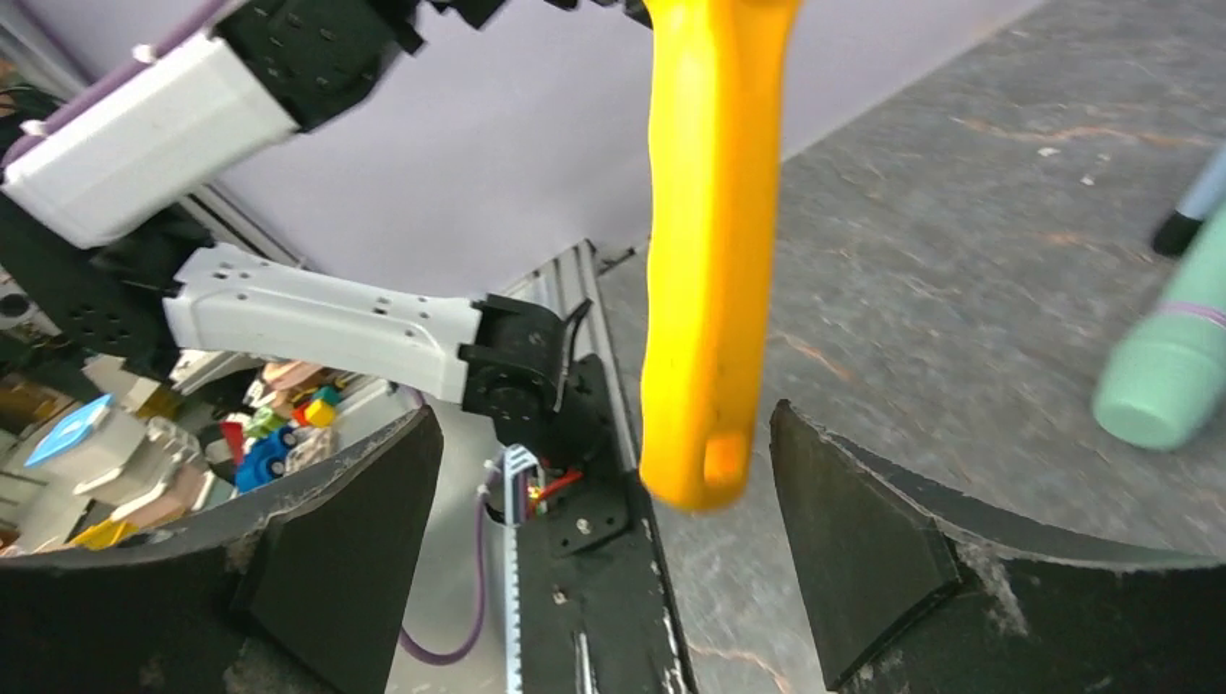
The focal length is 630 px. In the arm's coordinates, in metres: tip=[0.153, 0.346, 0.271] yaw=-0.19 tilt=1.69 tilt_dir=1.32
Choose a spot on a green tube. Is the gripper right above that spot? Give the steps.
Green tube: pixel (1160, 393)
Where the gripper would land: below the picture
Error right in the picture ≈ 0.174 m
Error up in the picture ≈ 0.101 m
Picture right, in the arm's axes = (cos(yaw), sin(yaw)) = (cos(-0.19), sin(-0.19)) = (0.982, -0.189)
Picture up, in the arm's axes = (-sin(yaw), cos(yaw)) = (0.189, 0.982)
Move = error right × picture right + error up × picture up = 0.174 × (0.982, -0.189) + 0.101 × (0.189, 0.982) = (0.190, 0.066) m
Goal = tip + move = (0.153, 0.346) + (0.190, 0.066) = (0.343, 0.412) m
Distance to move = √(0.190² + 0.066²) = 0.201 m
Lined up (within 0.02 m)? 0.201 ≥ 0.02, so no
